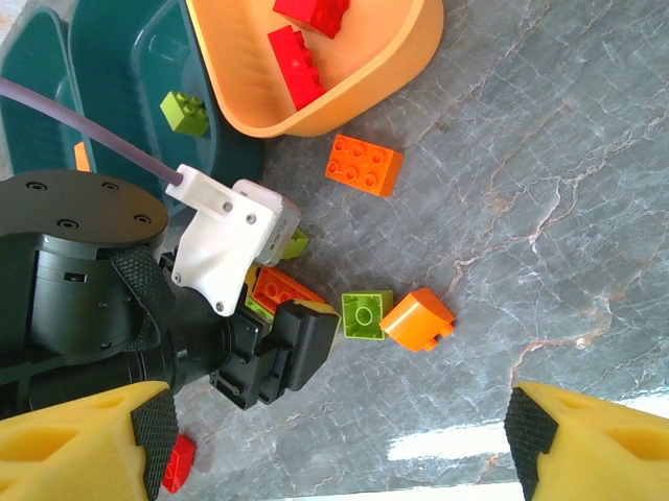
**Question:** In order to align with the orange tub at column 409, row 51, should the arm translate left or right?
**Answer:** Right

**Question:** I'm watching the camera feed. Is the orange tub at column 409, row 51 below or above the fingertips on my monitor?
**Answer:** Above

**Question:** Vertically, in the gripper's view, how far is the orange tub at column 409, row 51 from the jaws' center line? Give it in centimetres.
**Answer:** 7.1 centimeters up

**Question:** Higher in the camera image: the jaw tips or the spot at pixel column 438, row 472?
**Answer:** The jaw tips

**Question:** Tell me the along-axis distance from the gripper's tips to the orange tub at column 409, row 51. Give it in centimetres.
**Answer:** About 18.4 centimeters

